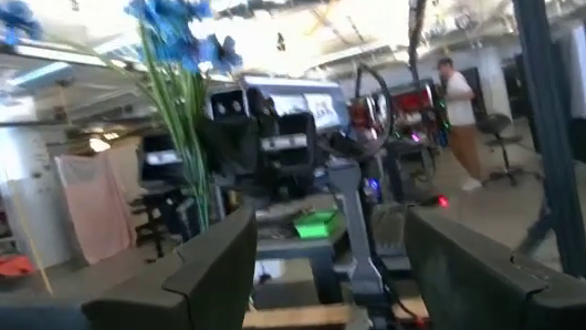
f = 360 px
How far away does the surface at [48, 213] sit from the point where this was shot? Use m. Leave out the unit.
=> 5.380
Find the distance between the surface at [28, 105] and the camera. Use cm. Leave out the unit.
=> 533.9
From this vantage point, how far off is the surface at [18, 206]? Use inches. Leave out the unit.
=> 202.4
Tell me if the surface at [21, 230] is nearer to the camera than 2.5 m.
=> Nope
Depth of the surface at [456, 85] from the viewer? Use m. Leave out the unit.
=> 4.344
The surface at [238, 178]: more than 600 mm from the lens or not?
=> Nope
